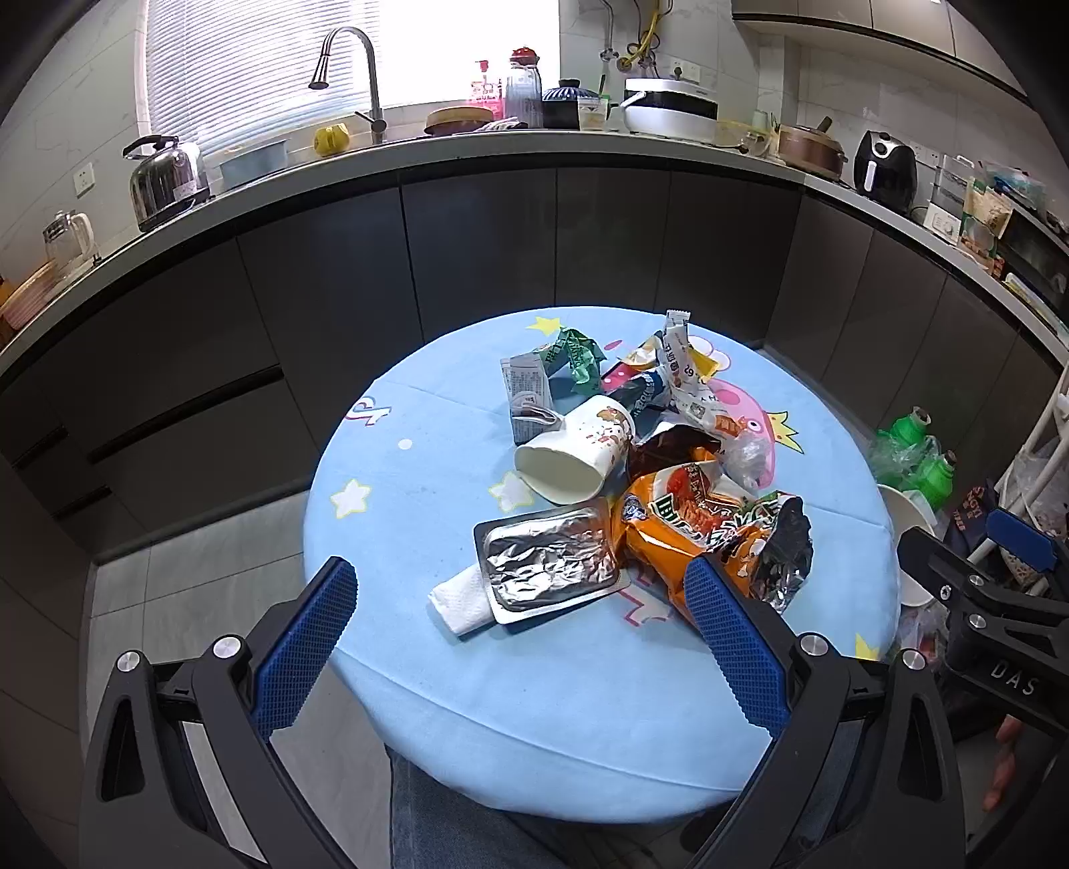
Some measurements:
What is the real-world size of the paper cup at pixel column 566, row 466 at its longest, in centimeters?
9.5 centimetres
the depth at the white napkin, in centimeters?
24.6 centimetres
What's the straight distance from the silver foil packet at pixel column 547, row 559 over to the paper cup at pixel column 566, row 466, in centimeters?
6.6 centimetres
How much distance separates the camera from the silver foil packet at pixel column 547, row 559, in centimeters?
26.0 centimetres
